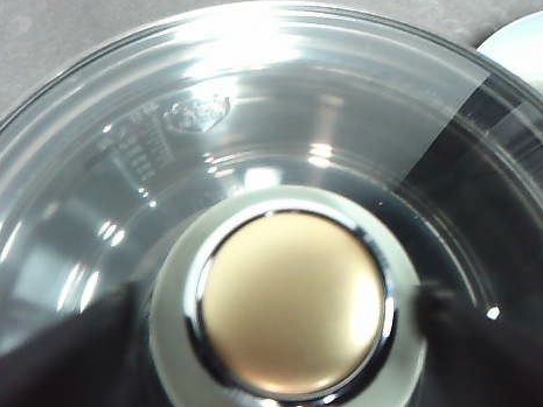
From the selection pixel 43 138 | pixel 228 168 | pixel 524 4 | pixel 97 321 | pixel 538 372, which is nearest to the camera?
pixel 538 372

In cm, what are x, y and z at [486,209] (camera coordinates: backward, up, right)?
(-21.0, -0.2, 8.5)

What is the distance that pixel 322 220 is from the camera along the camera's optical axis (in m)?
0.120

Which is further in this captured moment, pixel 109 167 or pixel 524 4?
pixel 524 4

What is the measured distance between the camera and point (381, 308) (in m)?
0.114

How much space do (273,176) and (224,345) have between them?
0.135m

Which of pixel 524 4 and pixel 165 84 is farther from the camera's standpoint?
pixel 524 4

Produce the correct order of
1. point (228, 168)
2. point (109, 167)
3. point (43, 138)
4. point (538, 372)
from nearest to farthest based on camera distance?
point (538, 372)
point (43, 138)
point (109, 167)
point (228, 168)

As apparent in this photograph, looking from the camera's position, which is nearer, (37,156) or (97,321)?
(97,321)

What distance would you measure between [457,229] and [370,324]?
0.125m

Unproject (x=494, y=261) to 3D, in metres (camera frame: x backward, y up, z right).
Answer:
(-0.214, -0.023, 0.090)

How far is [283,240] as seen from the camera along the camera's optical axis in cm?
11.9

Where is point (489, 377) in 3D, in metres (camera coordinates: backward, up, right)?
(-0.097, -0.032, 0.040)

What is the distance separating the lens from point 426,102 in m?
0.206

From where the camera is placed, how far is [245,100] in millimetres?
221

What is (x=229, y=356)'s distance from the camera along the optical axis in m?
0.111

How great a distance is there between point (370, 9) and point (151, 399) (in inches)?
12.53

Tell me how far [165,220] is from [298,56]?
96 mm

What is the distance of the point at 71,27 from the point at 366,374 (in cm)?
34.3

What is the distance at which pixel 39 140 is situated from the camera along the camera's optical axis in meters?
0.193

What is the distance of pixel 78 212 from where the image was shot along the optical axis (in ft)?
0.719

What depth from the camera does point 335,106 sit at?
22.0 cm

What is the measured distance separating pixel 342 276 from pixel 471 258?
0.413ft
